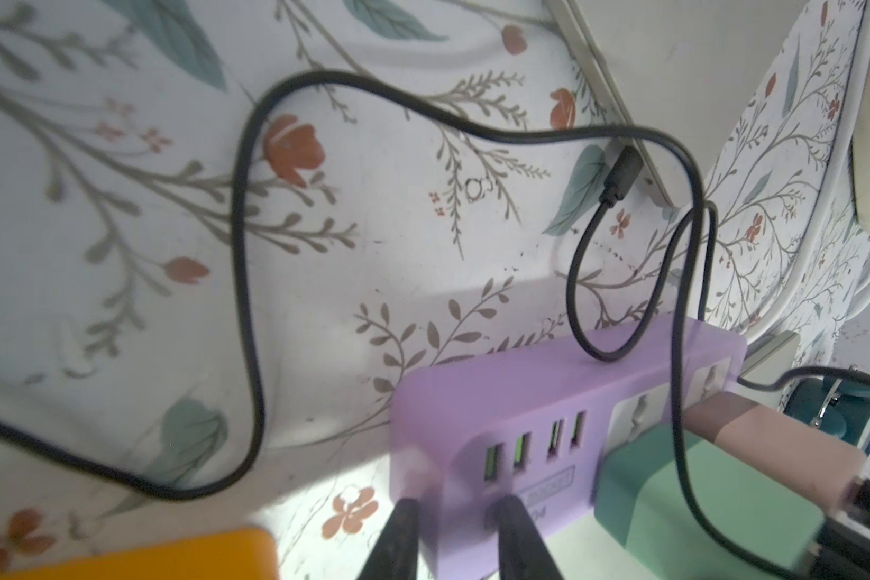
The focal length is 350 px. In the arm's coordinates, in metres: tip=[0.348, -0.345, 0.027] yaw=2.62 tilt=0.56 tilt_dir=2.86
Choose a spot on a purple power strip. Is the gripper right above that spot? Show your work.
Purple power strip: at (468, 406)
Where the gripper would land: (468, 515)
Error right in the image ≈ 0.002 m
Error up in the image ≈ 0.029 m
Image right, in the arm's axes = (cos(yaw), sin(yaw)) = (cos(2.62), sin(2.62)) = (-0.867, 0.498)
Image up, in the arm's axes = (-sin(yaw), cos(yaw)) = (-0.498, -0.867)
Move = error right * image right + error up * image up = 0.002 * (-0.867, 0.498) + 0.029 * (-0.498, -0.867) = (-0.016, -0.024) m
New position = tip + move = (0.348, -0.345) + (-0.016, -0.024) = (0.332, -0.369) m
Length of the move = sqrt((-0.016)^2 + (-0.024)^2) = 0.029 m
Lined up (within 0.02 m)? 0.029 >= 0.02, so no
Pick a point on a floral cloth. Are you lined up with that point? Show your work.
Floral cloth: at (415, 228)
Where the gripper would land: (468, 515)
Error right in the image ≈ -0.002 m
Error up in the image ≈ 0.068 m
Image right, in the arm's axes = (cos(yaw), sin(yaw)) = (cos(2.62), sin(2.62)) = (-0.867, 0.498)
Image up, in the arm's axes = (-sin(yaw), cos(yaw)) = (-0.498, -0.867)
Move = error right * image right + error up * image up = -0.002 * (-0.867, 0.498) + 0.068 * (-0.498, -0.867) = (-0.032, -0.060) m
New position = tip + move = (0.348, -0.345) + (-0.032, -0.060) = (0.316, -0.405) m
Length of the move = sqrt((-0.032)^2 + (-0.060)^2) = 0.068 m
Lined up (within 0.02 m)? 0.068 >= 0.02, so no
